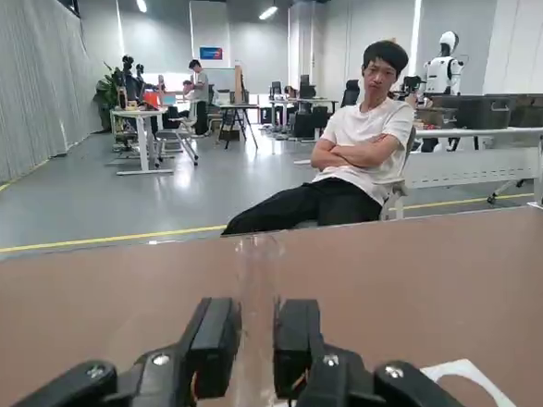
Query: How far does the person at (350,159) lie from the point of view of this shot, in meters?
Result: 1.597 m
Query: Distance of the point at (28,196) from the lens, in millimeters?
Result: 3575 mm
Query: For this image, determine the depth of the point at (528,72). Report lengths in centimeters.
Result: 361.1 cm
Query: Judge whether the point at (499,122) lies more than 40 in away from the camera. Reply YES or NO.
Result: YES
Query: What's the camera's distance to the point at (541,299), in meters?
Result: 0.451 m
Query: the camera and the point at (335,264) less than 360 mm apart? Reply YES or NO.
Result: NO
